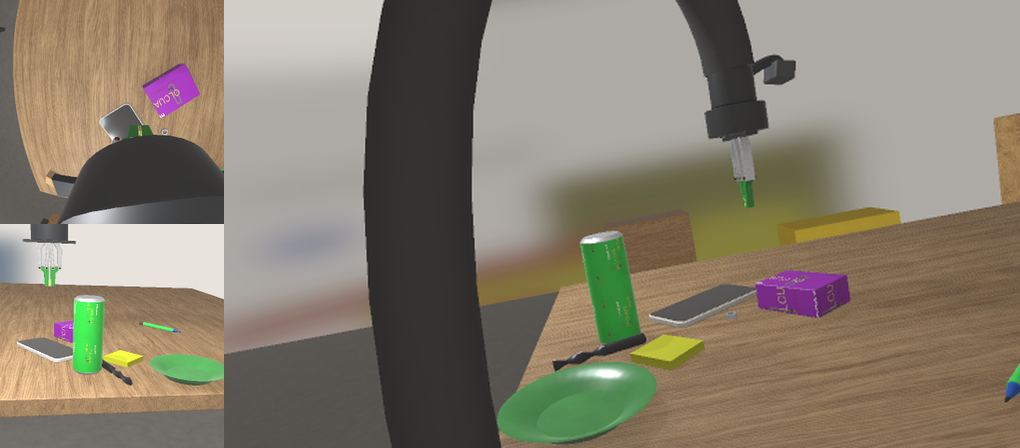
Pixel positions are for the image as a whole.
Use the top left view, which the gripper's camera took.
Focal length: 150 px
State whether the cube at (x=49, y=178) appears left or right of the gripper.
[A] left
[B] right
Answer:
[A]
What direction, left or right, puts the gripper in line with the box at (x=171, y=89)?
[A] left
[B] right
Answer:
[B]
Robot, how far forward along the approach axis is the box at (x=171, y=89) from your fingertips?
[A] 0.9 cm
[B] 9.3 cm
[C] 2.0 cm
[D] 4.3 cm
Answer:
[B]
Determine the axial distance between the fingertips and the cube at (x=49, y=178).
[A] 9.7 cm
[B] 15.3 cm
Answer:
[A]
I'm the arm. In my wrist camera, how far is the cube at (x=49, y=178) above or below where I'm pointing?
[A] down by 19.2 cm
[B] up by 19.2 cm
Answer:
[A]
